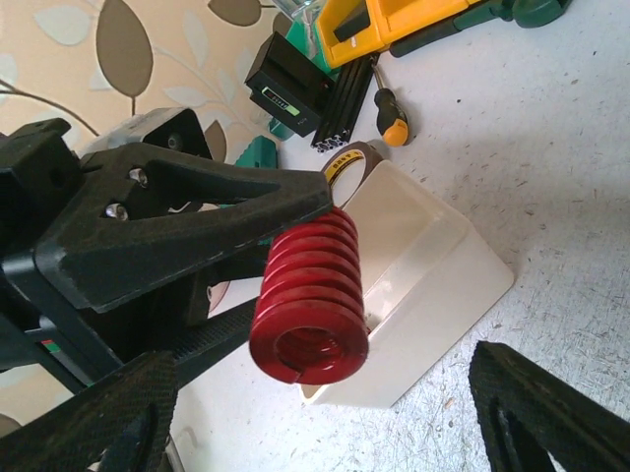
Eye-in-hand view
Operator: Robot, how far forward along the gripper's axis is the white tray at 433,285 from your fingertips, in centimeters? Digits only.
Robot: 10.7
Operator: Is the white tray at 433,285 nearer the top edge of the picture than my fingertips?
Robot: yes
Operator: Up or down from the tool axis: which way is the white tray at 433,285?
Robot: down
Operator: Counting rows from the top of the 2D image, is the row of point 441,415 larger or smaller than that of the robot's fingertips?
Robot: larger
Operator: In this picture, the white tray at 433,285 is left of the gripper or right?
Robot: right
